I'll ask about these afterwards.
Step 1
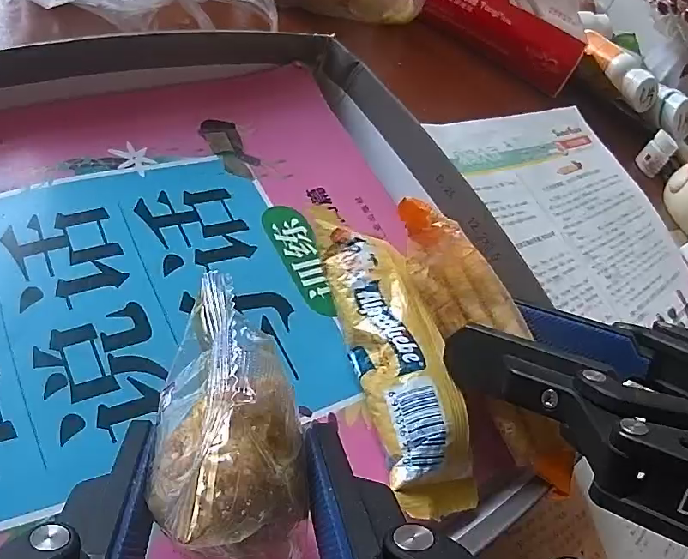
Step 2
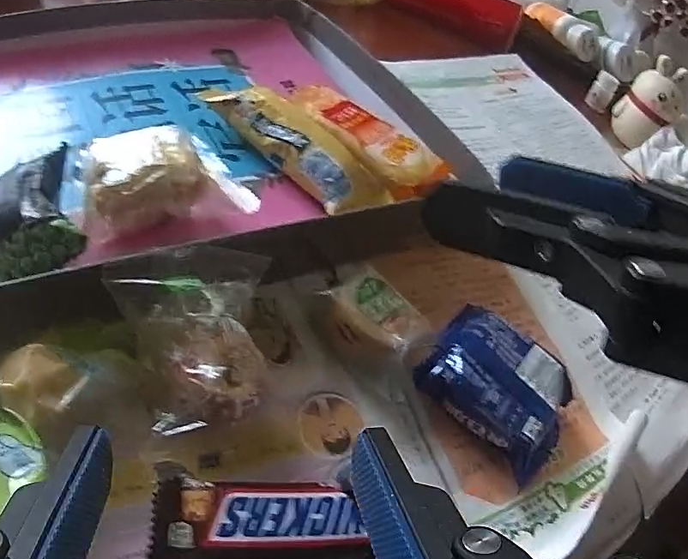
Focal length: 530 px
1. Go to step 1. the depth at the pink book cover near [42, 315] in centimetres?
About 14.4cm
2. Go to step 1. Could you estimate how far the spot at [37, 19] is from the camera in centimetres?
About 25.2cm
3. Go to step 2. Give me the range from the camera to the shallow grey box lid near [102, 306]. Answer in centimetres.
About 17.9cm
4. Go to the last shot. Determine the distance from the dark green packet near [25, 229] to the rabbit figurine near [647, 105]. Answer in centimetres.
About 58.1cm
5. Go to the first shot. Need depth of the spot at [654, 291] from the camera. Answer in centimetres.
About 33.8cm
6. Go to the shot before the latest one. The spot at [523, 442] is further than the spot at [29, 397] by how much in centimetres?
About 2.8cm
